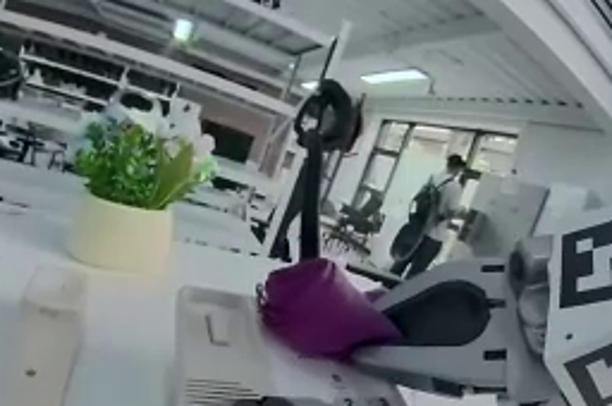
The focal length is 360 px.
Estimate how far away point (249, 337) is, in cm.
24.0
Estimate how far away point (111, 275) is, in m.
0.386
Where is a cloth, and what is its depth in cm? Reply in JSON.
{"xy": [321, 309], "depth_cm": 22.9}
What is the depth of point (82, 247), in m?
0.389
